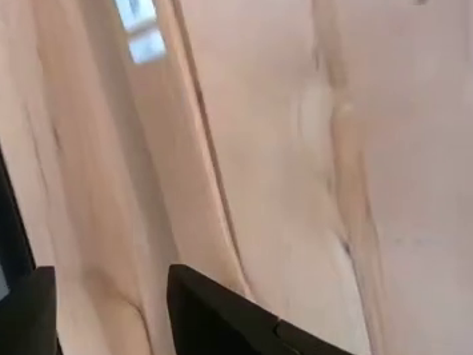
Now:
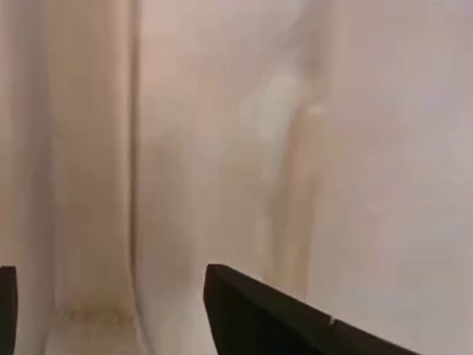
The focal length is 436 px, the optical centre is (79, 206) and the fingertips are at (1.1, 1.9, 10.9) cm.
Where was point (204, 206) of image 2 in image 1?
[278, 195]
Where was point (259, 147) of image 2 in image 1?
[309, 142]
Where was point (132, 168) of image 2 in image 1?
[218, 180]
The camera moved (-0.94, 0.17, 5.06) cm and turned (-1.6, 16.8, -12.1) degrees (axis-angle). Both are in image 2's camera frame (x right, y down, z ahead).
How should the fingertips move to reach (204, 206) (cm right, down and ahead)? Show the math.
In image 1: (278, 195)
Lens distortion: small
With the camera's turn undone = (278, 195) rotated by (1.6, -16.8, 12.1) degrees = (138, 210)
Disparity in x = 138 − 204 = -66 px
Pixels from centre = 138 − 79 = 59 px
Depth = (focal length × move right − pixels from centre × move ahead) ÷ disparity = (436 × (-0.94) − 59 × 5.06) ÷ (-66) = (-409.84 − 298.54) ÷ (-66) = -708.38 ÷ (-66) = 10.7 cm
Right of the camera = (x − centre x) × depth ÷ focal length = (204 − 79) × 10.7 ÷ 436 = 3.1 cm
Down from the camera = (y − centre y) × depth ÷ focal length = (206 − 206) × 10.7 ÷ 436 = 0.0 cm
Offset = (right, down, depth) − fingertips = (3.1, 0.0, 10.7) − (1.1, 1.9, 10.9) = (2.0, -1.9, -0.2) cm
Would the fingertips close on that exact spot? no
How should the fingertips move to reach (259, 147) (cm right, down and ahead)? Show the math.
In image 1: (309, 142)
Lens distortion: small
With the camera's turn undone = (309, 142) rotated by (1.6, -16.8, 12.1) degrees = (173, 169)
Disparity in x = 173 − 259 = -86 px
Pixels from centre = 173 − 79 = 94 px
Depth = (focal length × move right − pixels from centre × move ahead) ÷ disparity = (436 × (-0.94) − 94 × 5.06) ÷ (-86) = (-409.84 − 475.64) ÷ (-86) = -885.48 ÷ (-86) = 10.3 cm
Right of the camera = (x − centre x) × depth ÷ focal length = (259 − 79) × 10.3 ÷ 436 = 4.3 cm
Down from the camera = (y − centre y) × depth ÷ focal length = (147 − 206) × 10.3 ÷ 436 = -1.4 cm
Offset = (right, down, depth) − fingertips = (4.3, -1.4, 10.3) − (1.1, 1.9, 10.9) = (3.2, -3.3, -0.6) cm
Would the fingertips close on that exact spot? no
